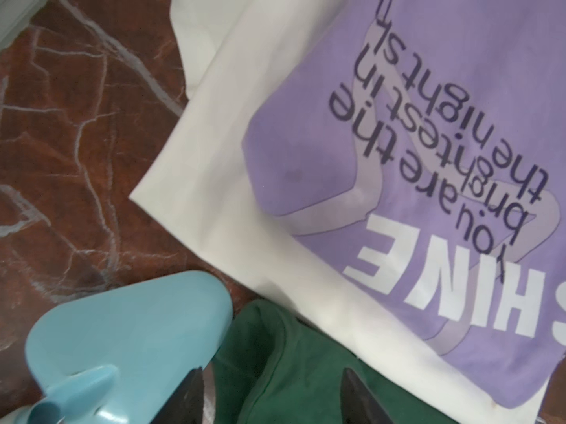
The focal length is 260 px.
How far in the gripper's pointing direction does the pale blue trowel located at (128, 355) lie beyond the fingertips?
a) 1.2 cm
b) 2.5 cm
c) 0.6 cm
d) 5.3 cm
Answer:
b
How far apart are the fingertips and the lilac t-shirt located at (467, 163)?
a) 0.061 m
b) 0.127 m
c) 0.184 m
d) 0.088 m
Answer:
b
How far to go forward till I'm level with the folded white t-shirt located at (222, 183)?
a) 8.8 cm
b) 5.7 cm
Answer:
b
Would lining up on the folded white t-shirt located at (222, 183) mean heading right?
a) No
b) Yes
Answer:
a
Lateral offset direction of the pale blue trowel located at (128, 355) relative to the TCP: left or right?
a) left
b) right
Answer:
a
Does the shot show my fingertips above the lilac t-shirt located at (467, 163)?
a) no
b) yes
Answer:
a
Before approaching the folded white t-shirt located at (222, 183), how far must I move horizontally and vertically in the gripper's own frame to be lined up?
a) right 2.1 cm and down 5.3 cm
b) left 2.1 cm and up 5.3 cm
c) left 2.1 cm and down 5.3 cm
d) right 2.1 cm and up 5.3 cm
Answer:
b
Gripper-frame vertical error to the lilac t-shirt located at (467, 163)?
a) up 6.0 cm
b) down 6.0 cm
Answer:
a
